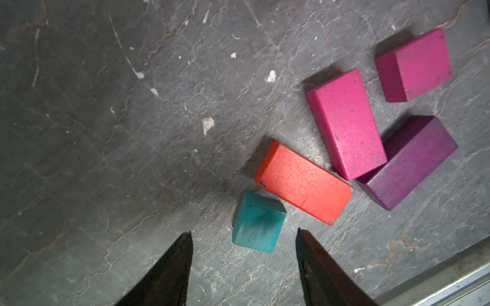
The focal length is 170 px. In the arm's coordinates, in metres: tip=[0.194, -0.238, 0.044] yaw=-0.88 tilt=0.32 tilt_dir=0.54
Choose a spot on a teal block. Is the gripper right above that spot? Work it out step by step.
Teal block: pixel (258, 222)
Spot straight below the gripper: (243, 223)
Offset right in the image ≈ 0.011 m
Offset up in the image ≈ 0.000 m
Image right, in the arm's axes = (cos(yaw), sin(yaw)) = (cos(-0.88), sin(-0.88)) = (0.637, -0.771)
Image up, in the arm's axes = (-sin(yaw), cos(yaw)) = (0.771, 0.637)
Move = offset right × image right + offset up × image up = 0.011 × (0.637, -0.771) + 0.000 × (0.771, 0.637) = (0.007, -0.008) m
Goal = tip + move = (0.194, -0.238) + (0.007, -0.008) = (0.201, -0.246) m
Distance to move = √(0.007² + (-0.008)²) = 0.011 m
Lined up (within 0.02 m)? 0.011 < 0.02, so yes
